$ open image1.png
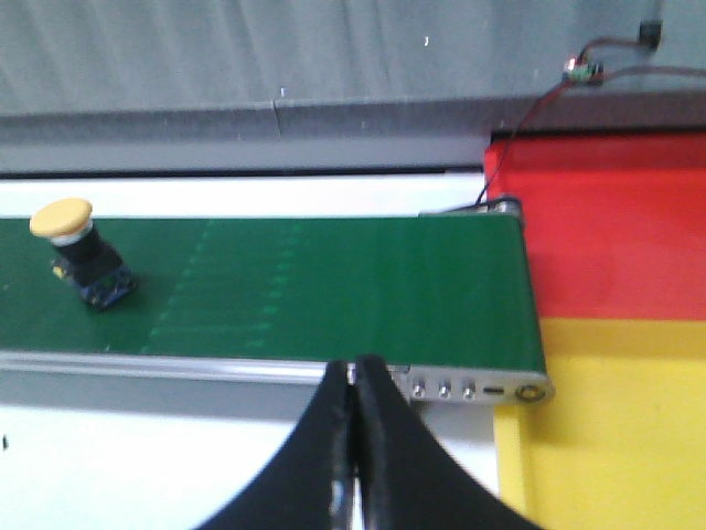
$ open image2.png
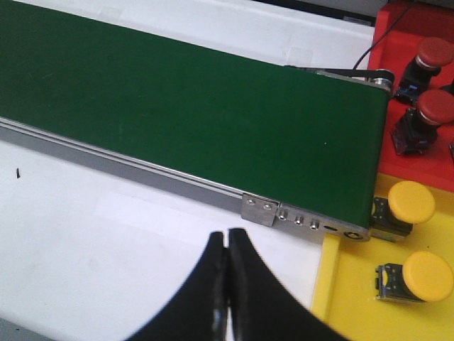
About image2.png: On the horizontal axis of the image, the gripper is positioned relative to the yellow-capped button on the left.
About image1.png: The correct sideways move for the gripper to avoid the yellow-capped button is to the right.
